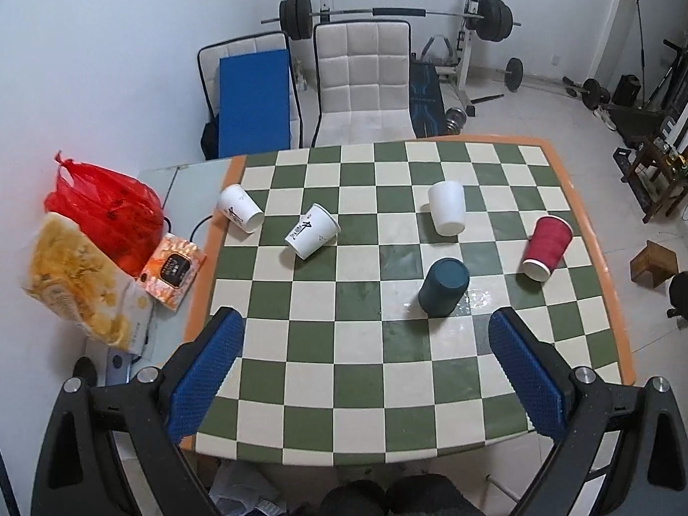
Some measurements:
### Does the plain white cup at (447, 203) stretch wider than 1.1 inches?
Yep.

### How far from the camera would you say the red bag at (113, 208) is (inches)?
Roughly 18.7 inches.

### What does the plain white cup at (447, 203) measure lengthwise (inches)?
Roughly 4.2 inches.

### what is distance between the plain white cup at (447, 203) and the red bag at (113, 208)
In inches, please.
Roughly 26.2 inches.

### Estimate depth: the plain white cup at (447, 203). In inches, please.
Roughly 22.2 inches.

